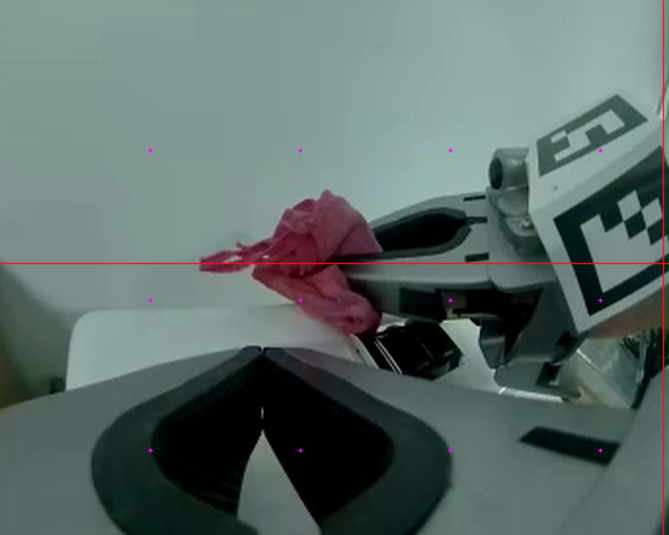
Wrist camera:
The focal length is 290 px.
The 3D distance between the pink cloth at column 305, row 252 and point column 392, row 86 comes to 18.4 cm.
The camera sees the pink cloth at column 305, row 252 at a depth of 16.5 cm.
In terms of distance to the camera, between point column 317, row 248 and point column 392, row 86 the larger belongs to point column 392, row 86.
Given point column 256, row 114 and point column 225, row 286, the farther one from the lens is point column 225, row 286.
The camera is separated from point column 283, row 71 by 18.0 cm.
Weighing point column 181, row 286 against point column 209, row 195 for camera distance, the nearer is point column 209, row 195.
